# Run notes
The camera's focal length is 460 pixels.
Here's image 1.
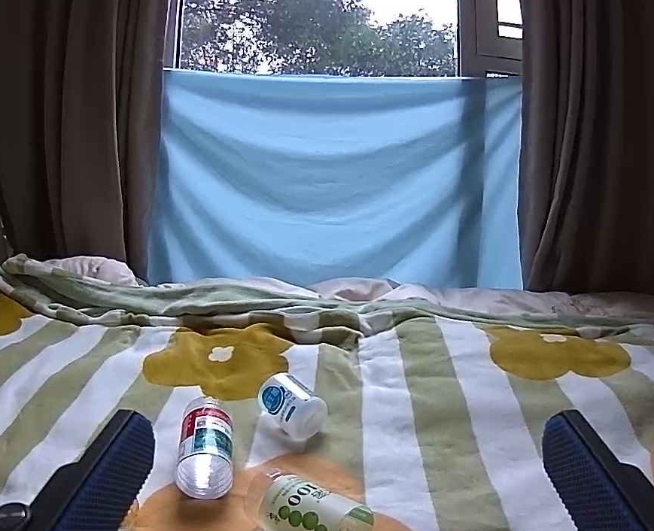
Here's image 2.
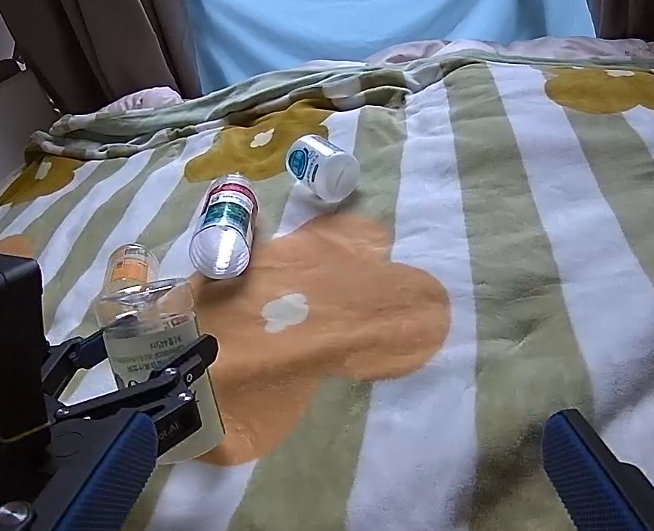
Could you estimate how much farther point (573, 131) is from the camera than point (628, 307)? Approx. 180 mm
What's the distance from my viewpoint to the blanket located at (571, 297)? Approx. 304 mm
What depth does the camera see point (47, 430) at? Approx. 144 mm
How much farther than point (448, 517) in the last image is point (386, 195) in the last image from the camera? Approx. 282 mm
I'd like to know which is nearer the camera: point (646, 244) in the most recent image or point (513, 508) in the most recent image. Point (513, 508) in the most recent image
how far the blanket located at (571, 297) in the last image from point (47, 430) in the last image Approx. 329 mm
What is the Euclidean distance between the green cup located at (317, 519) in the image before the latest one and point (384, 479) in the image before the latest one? Approx. 144 mm
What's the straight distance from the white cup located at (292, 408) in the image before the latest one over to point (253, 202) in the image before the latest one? Approx. 863 mm
